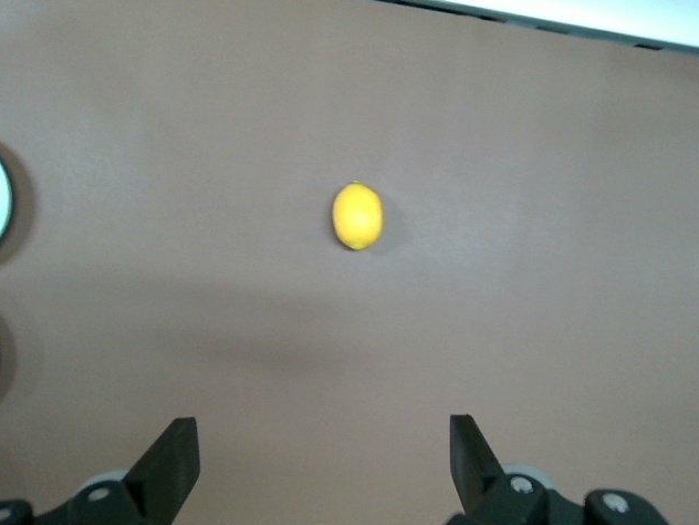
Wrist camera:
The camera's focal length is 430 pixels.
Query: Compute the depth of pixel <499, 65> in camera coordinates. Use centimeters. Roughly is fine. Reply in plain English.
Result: Estimated at 58 cm.
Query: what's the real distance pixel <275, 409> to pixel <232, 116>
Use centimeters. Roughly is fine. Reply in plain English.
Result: Around 40 cm.
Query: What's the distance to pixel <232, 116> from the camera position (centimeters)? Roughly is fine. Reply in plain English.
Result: Estimated at 59 cm.
